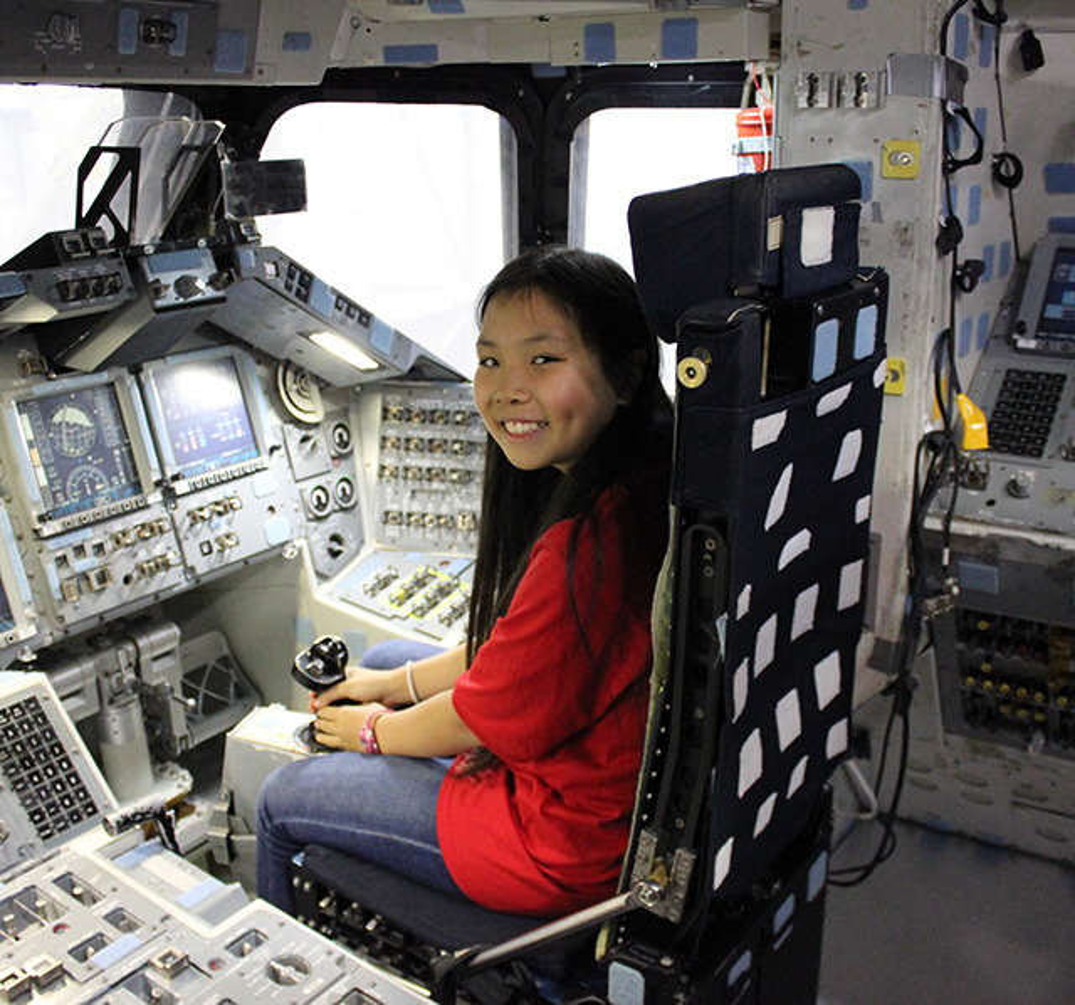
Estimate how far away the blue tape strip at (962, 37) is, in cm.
266.6
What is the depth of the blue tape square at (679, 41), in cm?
288.9
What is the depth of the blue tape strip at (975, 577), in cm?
280.5
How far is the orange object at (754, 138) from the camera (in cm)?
341.2
